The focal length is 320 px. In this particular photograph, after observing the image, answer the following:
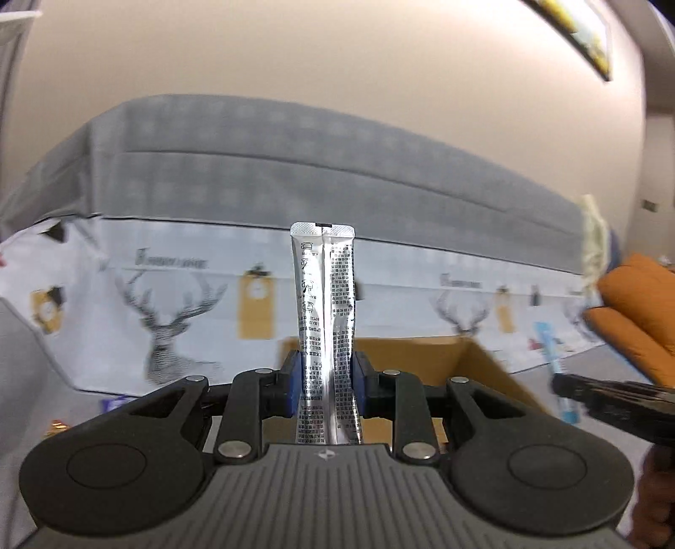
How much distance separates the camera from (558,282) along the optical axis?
85.9 cm

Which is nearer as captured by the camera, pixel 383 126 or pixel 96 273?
pixel 96 273

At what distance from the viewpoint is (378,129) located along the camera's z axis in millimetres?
602

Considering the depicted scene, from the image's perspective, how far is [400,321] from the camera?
2.031 ft

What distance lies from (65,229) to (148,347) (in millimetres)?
266

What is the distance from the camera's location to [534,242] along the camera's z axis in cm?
79.8

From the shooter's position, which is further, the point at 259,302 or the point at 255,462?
the point at 259,302

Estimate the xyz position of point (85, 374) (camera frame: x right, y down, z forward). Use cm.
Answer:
(-35.3, 13.2, 33.8)

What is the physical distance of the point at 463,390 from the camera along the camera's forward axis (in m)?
0.09

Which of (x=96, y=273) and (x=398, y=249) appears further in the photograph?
(x=398, y=249)

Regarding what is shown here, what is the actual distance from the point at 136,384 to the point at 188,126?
44.8cm

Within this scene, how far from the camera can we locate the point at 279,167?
55.1 centimetres

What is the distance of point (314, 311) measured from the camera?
14.0 centimetres

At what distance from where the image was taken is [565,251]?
2.836 feet

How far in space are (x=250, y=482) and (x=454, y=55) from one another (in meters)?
1.03

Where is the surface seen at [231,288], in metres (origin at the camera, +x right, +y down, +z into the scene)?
(-0.167, 0.010, 0.519)

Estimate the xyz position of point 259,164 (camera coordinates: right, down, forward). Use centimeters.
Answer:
(-12.8, -21.6, 53.9)

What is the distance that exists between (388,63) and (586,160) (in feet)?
3.32

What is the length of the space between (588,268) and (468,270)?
746mm

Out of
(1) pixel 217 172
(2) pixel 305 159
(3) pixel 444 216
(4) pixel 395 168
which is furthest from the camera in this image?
(3) pixel 444 216

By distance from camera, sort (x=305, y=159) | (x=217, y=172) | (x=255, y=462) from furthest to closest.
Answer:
(x=305, y=159) > (x=217, y=172) > (x=255, y=462)

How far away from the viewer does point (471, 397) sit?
0.08m

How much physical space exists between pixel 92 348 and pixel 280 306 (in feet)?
1.09
